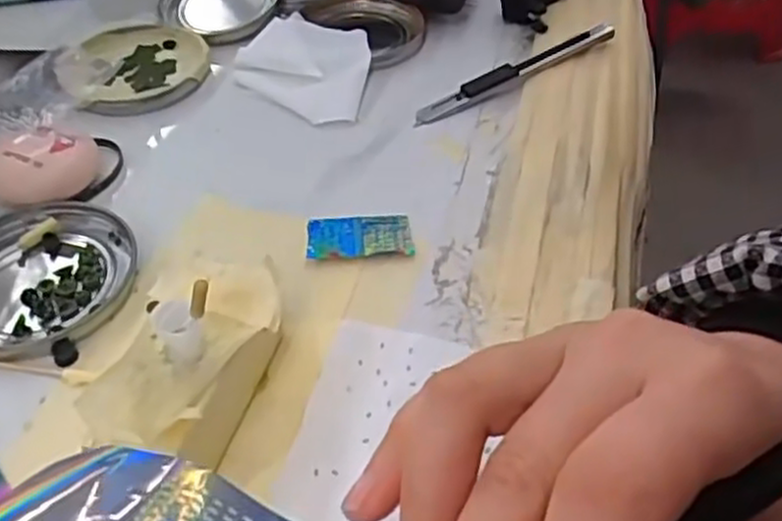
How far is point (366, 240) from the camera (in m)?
0.33
